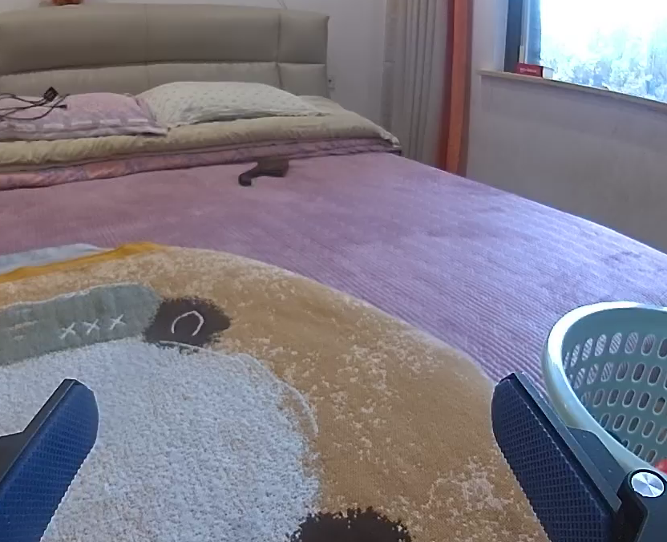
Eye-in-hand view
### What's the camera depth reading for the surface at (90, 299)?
Looks like 0.30 m.

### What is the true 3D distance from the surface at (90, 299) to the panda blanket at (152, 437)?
Approximately 0.13 m.

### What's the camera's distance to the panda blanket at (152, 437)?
It's roughly 0.21 m from the lens.

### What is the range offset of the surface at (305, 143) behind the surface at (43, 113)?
Looks like 0.44 m.

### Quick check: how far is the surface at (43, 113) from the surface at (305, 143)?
Just about 0.92 m.

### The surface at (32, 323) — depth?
I'd estimate 0.27 m.

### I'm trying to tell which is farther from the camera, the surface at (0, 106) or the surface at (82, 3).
The surface at (82, 3) is more distant.

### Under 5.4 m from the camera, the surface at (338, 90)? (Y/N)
Y

